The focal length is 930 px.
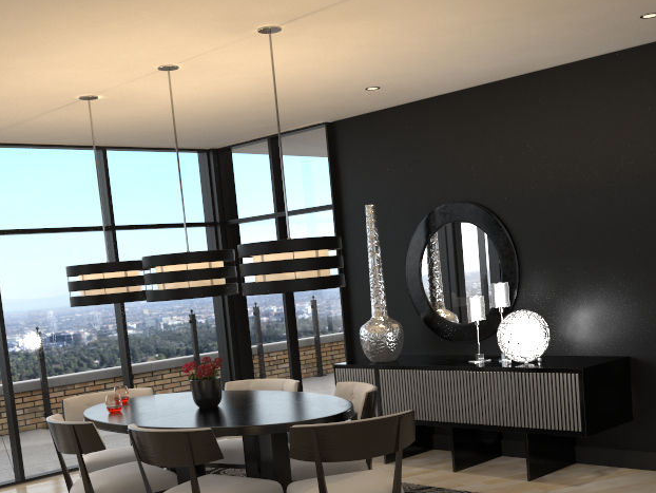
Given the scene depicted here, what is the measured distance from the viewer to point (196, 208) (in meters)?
8.98

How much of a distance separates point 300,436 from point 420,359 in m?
2.93

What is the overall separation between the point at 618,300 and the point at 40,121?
13.9 ft

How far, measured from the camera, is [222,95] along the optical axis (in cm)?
652

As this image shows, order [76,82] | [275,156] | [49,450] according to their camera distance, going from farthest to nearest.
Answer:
[275,156] > [49,450] > [76,82]

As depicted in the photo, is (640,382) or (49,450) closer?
(640,382)

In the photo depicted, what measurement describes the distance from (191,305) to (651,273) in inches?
174

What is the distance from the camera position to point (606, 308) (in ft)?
20.4

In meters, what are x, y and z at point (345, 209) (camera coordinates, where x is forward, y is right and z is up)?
(7.97, 0.15, 0.30)

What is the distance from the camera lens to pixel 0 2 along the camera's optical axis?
412 centimetres

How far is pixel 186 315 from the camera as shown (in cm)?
878

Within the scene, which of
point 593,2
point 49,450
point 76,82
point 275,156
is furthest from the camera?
point 275,156

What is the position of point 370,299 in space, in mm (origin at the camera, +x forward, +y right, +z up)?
(7807, 358, -442)

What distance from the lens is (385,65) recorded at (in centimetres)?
602

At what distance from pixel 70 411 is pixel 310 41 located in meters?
2.92

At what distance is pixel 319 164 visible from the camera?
8.17 metres

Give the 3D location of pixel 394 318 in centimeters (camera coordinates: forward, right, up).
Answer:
(762, 55, -59)

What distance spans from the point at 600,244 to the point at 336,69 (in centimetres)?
209

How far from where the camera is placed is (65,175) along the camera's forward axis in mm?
8097

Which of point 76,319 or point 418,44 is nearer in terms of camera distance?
point 418,44

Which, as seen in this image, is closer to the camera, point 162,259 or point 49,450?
point 162,259

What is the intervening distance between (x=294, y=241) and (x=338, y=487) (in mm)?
1233

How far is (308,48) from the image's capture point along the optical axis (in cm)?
538
